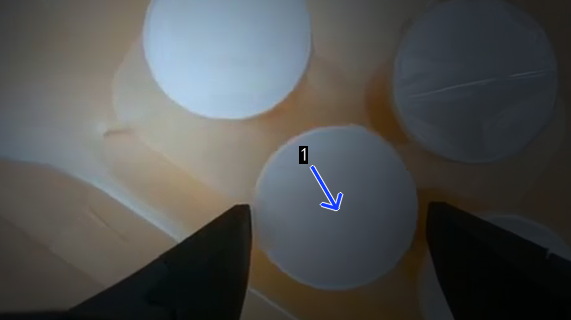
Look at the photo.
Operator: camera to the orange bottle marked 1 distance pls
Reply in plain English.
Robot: Estimated at 10.4 cm.
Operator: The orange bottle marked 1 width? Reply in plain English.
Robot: It's about 4.2 cm across.
